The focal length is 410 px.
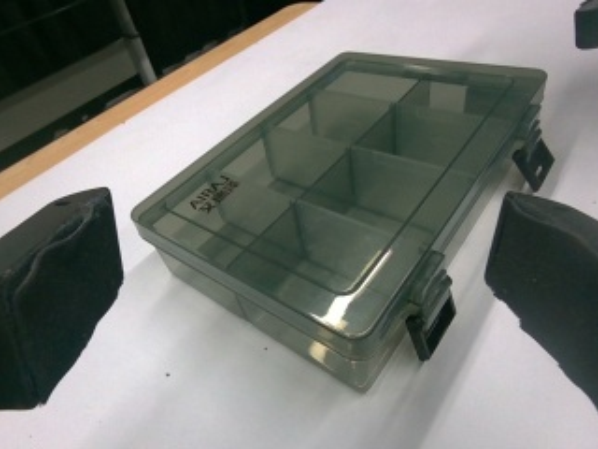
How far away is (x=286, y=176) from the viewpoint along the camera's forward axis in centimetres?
26.5

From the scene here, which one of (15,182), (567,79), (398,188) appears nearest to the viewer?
(398,188)

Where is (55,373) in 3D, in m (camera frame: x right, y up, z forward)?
(-0.043, -0.026, 0.069)

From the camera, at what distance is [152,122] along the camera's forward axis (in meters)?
0.38

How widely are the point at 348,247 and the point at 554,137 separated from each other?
7.35 inches

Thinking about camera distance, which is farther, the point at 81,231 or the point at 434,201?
the point at 434,201

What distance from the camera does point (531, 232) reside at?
84 millimetres

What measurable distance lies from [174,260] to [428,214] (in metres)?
0.13

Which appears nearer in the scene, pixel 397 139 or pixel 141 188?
pixel 397 139

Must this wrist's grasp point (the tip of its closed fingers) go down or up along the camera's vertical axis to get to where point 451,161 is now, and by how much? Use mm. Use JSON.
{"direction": "up", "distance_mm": 24}

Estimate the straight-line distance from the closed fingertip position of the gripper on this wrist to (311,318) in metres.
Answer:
0.05

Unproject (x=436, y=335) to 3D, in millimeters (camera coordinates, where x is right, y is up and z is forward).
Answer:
(57, -46, 171)

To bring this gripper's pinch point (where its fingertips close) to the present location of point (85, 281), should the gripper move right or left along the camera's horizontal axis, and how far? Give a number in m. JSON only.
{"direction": "left", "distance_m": 0.040}

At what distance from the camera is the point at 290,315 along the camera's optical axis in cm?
14.7

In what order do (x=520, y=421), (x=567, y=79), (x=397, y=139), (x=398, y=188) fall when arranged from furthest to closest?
1. (x=567, y=79)
2. (x=397, y=139)
3. (x=398, y=188)
4. (x=520, y=421)

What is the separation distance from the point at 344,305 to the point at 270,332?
58 mm

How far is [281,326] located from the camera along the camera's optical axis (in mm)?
175

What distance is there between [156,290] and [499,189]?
203mm

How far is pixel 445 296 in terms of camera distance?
0.533 ft

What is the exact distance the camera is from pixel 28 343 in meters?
0.06

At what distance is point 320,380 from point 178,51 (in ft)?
6.25

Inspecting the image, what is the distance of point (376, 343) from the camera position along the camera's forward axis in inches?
5.43

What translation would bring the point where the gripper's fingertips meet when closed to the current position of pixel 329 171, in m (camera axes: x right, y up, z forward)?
(0.017, 0.023, 0.101)

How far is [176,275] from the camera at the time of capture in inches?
8.85

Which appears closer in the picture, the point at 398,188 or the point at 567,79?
the point at 398,188

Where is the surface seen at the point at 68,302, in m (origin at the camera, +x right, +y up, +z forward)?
(-0.043, -0.014, 0.072)
